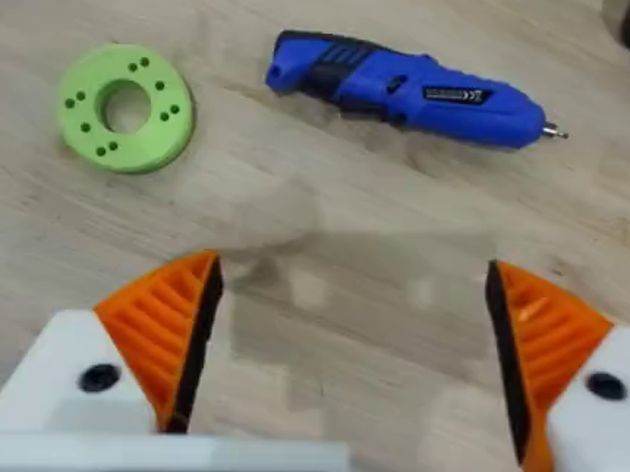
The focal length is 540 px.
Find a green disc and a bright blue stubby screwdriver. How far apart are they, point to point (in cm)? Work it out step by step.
Green disc: at (116, 66), depth ≈ 36.7 cm
Bright blue stubby screwdriver: at (383, 82), depth ≈ 37.1 cm
Difference across the image ≈ 18.3 cm
Depth difference = 37.1 - 36.7 = 0.4 cm
Distance = √(difference across the image² + depth difference²) = √(18.3² + 0.4²) = 18.3 cm
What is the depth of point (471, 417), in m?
0.412
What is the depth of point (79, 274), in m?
0.378
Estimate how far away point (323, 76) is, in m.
0.371
